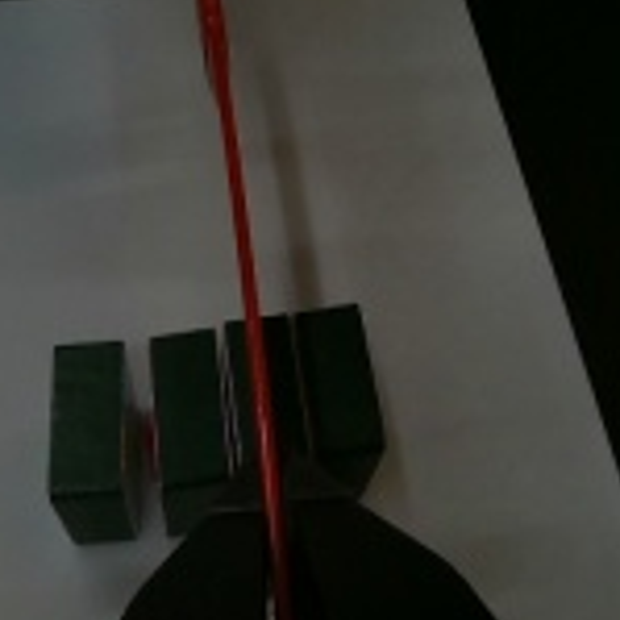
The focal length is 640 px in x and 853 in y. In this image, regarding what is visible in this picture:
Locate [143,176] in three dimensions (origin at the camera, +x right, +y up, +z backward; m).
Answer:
(-0.063, 0.038, -0.242)

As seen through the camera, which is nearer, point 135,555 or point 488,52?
point 135,555

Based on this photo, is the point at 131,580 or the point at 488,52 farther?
the point at 488,52

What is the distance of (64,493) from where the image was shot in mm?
158

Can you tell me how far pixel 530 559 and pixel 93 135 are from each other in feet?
0.632

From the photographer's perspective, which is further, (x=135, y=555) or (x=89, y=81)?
(x=89, y=81)

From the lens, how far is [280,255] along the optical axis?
0.757 feet

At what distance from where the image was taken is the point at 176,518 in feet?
0.567

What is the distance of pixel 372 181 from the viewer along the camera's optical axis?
248 mm

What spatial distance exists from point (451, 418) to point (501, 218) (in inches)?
2.60

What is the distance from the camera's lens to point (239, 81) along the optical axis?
0.261 m

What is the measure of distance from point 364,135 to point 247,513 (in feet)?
0.560

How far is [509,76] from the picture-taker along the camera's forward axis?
280 millimetres

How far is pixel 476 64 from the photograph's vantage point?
0.903 ft

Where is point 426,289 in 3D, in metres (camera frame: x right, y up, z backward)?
(0.040, 0.005, -0.230)

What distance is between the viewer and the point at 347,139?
0.255 meters

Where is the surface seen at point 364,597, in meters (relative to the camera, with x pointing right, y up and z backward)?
(0.007, -0.028, -0.084)

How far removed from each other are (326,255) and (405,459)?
0.205 feet

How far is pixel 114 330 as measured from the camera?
0.216 metres

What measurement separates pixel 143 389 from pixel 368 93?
128 millimetres

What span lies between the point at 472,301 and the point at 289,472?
126 millimetres
